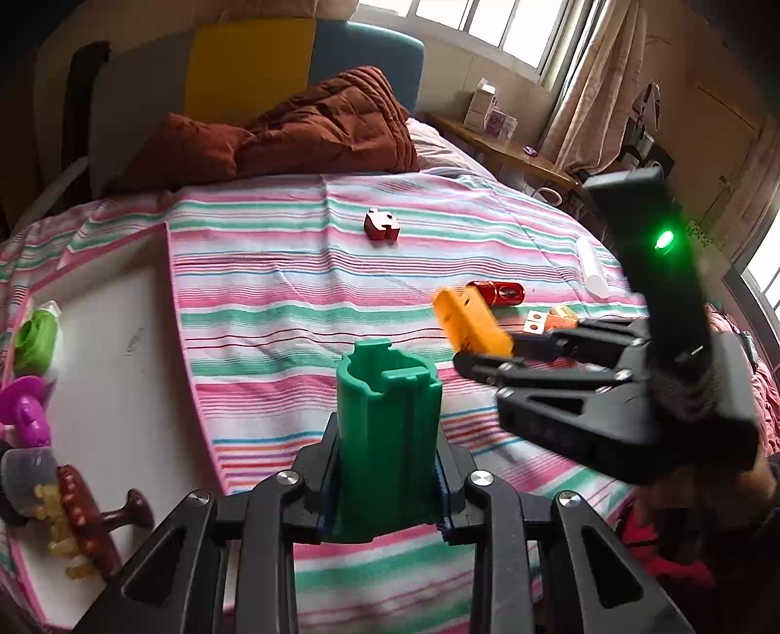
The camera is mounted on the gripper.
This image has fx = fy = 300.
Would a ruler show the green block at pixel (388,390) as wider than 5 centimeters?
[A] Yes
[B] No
[B] No
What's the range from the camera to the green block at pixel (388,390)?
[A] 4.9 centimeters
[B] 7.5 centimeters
[B] 7.5 centimeters
